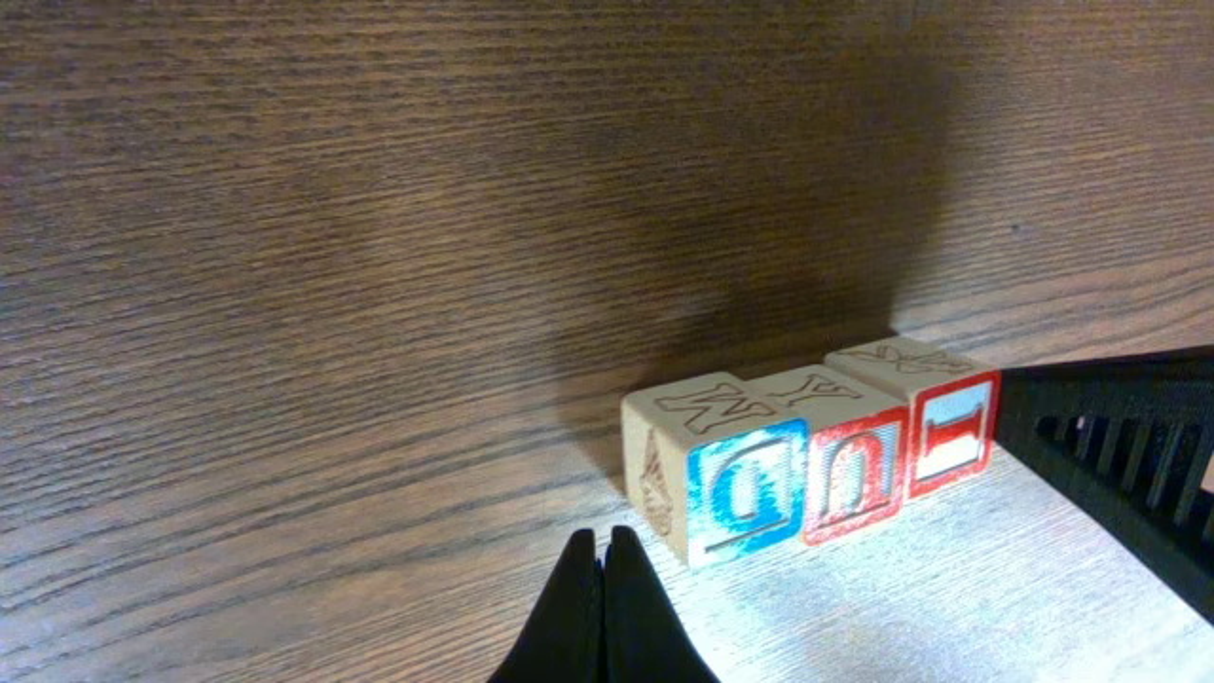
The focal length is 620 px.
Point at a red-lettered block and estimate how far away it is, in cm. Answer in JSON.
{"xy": [934, 378], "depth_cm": 14.8}
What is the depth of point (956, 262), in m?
0.180
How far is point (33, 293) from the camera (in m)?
0.097
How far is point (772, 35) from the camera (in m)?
0.137
